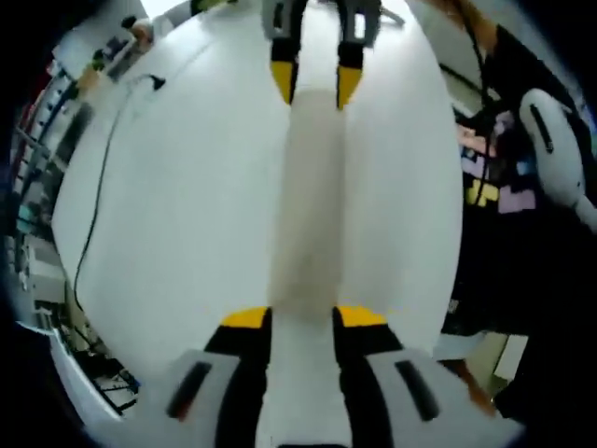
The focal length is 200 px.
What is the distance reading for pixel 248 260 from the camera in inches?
7.00

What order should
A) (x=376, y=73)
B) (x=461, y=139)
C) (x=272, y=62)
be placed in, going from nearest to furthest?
(x=272, y=62)
(x=461, y=139)
(x=376, y=73)

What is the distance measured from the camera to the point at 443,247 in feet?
0.565

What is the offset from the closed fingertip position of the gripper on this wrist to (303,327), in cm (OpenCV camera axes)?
(0.1, 4.8, 3.6)

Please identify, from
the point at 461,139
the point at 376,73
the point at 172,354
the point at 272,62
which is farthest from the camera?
the point at 376,73

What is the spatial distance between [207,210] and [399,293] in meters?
0.216

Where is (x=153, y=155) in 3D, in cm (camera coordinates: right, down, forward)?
(-23.5, -10.0, 22.0)

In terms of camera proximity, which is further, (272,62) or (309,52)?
(309,52)

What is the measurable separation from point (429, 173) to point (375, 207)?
89 millimetres

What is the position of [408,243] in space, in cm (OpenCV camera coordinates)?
(10.3, 2.3, 17.6)

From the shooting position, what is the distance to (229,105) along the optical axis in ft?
0.752

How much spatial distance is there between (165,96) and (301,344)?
1.563 ft

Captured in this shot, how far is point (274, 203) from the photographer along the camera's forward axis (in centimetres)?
19.0

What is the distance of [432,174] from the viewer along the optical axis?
0.193 metres

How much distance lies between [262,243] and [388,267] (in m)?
0.123

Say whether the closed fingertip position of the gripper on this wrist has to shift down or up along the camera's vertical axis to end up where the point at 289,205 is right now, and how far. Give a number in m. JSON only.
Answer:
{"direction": "up", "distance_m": 0.064}

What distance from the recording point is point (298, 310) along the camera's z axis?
0.164 metres

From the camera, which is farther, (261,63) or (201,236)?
(261,63)

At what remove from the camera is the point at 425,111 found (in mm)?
217

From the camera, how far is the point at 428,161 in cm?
19.6

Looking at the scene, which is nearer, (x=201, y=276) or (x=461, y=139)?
(x=201, y=276)

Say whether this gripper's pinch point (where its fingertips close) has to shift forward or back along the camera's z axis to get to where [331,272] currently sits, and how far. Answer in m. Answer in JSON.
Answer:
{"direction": "forward", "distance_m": 0.048}

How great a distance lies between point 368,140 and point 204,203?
19.9 centimetres

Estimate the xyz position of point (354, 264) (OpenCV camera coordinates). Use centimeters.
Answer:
(4.5, 4.1, 17.3)

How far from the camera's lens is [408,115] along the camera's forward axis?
0.703 feet

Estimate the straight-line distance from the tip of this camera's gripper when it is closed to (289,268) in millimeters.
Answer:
51

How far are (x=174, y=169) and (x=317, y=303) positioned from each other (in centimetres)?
23.7
